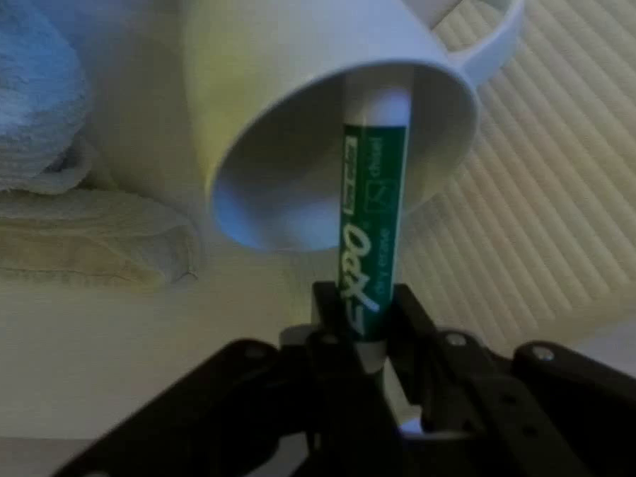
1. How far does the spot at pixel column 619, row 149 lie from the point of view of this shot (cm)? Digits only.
19.0
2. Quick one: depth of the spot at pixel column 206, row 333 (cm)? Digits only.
48.1
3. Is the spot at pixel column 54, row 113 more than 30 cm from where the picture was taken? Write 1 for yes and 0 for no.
0
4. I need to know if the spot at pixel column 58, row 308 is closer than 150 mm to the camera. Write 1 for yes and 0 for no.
0
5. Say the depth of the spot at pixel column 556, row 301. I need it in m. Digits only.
0.191
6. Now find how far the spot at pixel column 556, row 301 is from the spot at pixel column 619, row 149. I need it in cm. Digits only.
5.6
